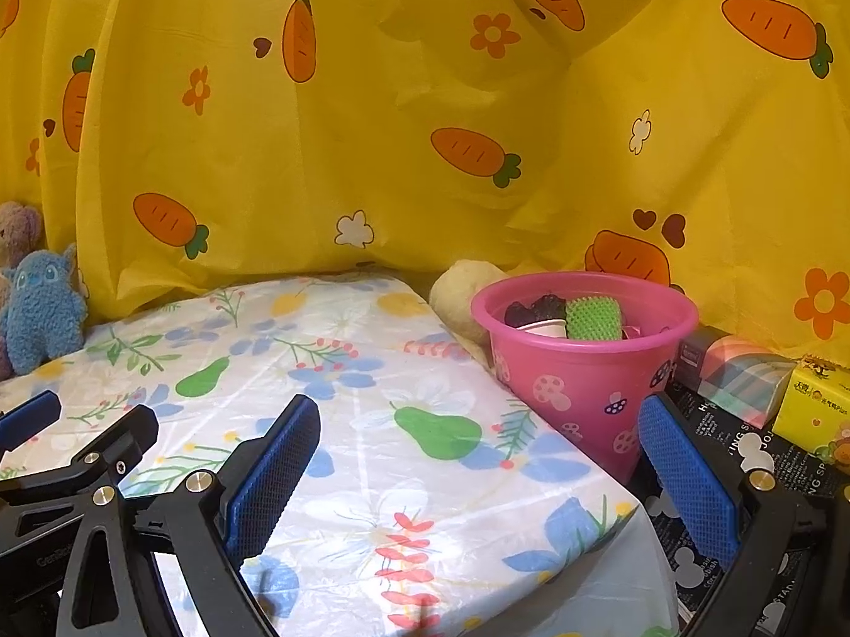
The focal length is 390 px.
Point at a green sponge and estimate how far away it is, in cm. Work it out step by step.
Location: (593, 317)
Opposite edges: (566, 318), (621, 318)
Size in pixels = 621 − 566 = 55 px
Physical size ≈ 6.1 cm
Depth = focal length × physical size / size in pixels = 390 × 6.1 / 55 = 43.3 cm
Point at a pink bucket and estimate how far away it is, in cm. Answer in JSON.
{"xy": [586, 388], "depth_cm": 32.1}
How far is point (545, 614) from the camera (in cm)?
22.0
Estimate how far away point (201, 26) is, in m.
0.395
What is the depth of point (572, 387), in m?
0.325
